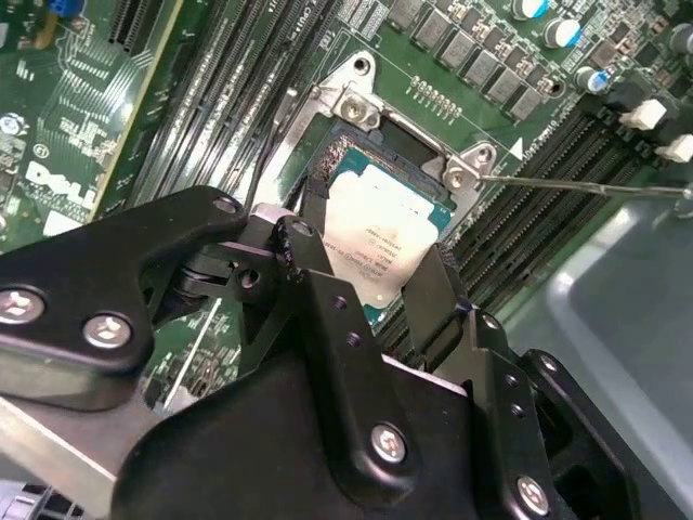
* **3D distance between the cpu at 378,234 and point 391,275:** 1.7 cm.
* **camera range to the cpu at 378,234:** 15.3 cm.
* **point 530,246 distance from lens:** 18.1 cm.
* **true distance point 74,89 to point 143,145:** 3.4 cm.
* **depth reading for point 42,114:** 15.0 cm.
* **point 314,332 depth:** 8.1 cm.
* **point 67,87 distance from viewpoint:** 14.6 cm.
